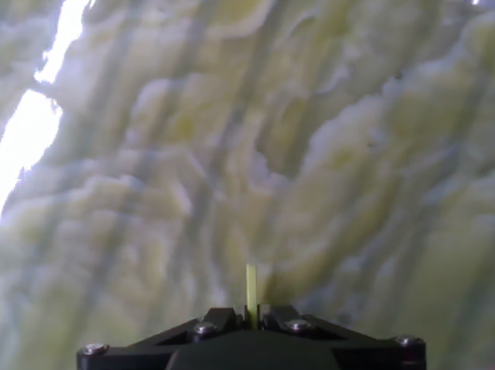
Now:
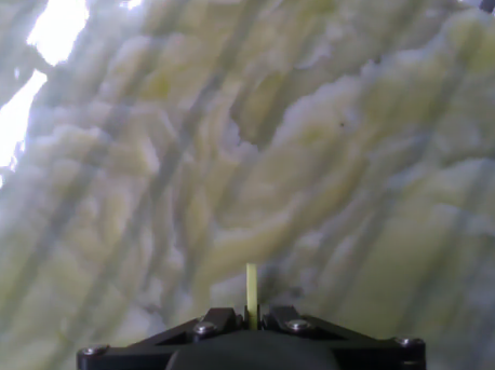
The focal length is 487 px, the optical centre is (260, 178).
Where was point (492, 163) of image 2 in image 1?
out of view
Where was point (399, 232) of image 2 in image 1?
[441, 247]
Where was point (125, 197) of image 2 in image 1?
[163, 241]
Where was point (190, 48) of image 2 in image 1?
[209, 85]
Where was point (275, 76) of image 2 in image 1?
[296, 103]
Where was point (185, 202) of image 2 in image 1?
[221, 239]
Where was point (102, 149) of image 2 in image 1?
[134, 196]
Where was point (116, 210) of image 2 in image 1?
[155, 255]
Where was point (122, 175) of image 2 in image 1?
[157, 219]
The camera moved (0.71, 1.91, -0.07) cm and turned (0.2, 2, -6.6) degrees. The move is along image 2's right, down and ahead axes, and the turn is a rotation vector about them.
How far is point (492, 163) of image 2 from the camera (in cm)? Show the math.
Same point in image 1: out of view, so can't triangulate
Depth by eye ≈ 26.7 cm
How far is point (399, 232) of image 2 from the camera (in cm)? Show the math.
Same point in image 1: (441, 247)
Lens distortion: small
Corrected for the turn = (441, 247) rotated by (-0.2, -2, 6.6) degrees = (413, 267)
Shift in y = 267 − 232 = 35 px
Pixels from centre = 267 − 178 = 89 px
Depth = (focal length × move down − pixels from centre × move ahead) / shift = (487 × 1.91 − 89 × (-0.07)) / 35 = (930.17 − (-6.23)) / 35 = 936.4 / 35 = 26.8 cm
